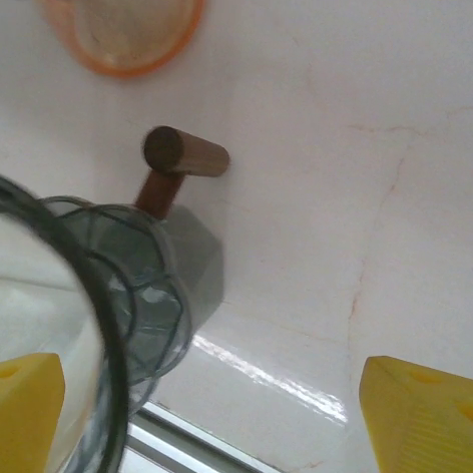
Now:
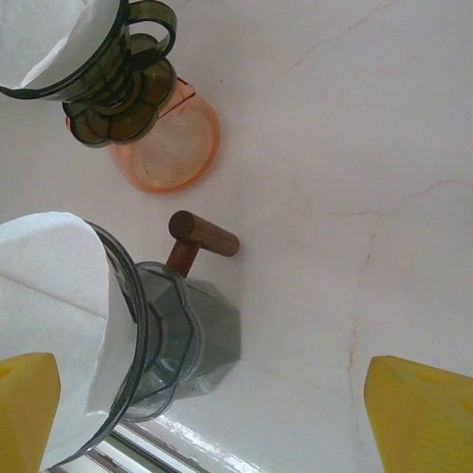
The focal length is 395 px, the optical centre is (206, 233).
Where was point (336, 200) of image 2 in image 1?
[360, 108]
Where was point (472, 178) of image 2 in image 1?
out of view
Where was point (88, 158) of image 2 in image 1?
[6, 12]
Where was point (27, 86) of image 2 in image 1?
out of view
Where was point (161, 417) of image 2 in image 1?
hidden
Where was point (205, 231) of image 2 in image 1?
[194, 157]
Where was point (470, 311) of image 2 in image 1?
out of view
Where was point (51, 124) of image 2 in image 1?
out of view
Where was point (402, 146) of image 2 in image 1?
[462, 36]
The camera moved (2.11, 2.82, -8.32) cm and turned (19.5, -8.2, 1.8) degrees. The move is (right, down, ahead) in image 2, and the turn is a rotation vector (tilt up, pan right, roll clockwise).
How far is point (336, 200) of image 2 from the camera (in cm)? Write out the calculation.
In image 1: (360, 108)
Lens distortion: small
Corrected for the turn = (360, 108) rotated by (-19.5, 8.2, -1.8) degrees = (418, 237)
Disparity in x = 418 − 336 = 82 px
Pixels from centre = 418 − 206 = 212 px
Depth = (focal length × move right − pixels from centre × move ahead) / disparity = (395 × 2.11 − 212 × (-8.32)) / 82 = (833.45 − (-1763.84)) / 82 = 2597.29 / 82 = 31.7 cm
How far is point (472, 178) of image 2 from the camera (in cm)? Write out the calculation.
In image 1: out of view, so can't triangulate
Depth by eye ≈ 28.4 cm
